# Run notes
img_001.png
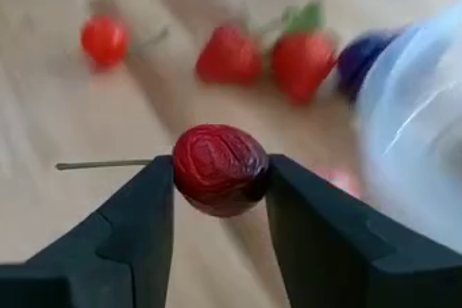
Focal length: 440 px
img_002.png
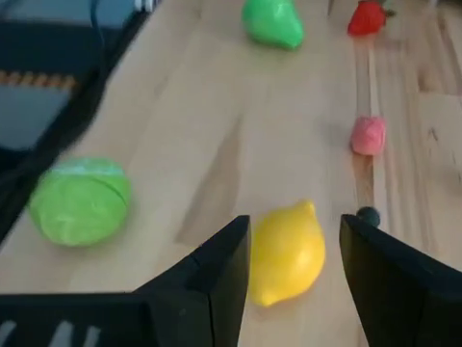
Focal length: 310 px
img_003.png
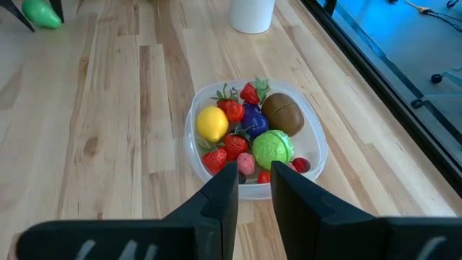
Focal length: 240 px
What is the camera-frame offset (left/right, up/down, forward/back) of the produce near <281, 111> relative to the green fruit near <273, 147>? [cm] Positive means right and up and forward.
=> +1.5, +4.5, +2.4
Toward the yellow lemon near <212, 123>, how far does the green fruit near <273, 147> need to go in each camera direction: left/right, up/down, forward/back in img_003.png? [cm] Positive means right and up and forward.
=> -7.6, +3.0, +1.6
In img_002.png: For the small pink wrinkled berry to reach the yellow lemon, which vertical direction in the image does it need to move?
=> down
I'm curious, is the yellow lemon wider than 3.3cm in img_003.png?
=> yes
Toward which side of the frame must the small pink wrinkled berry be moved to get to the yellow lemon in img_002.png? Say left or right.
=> left
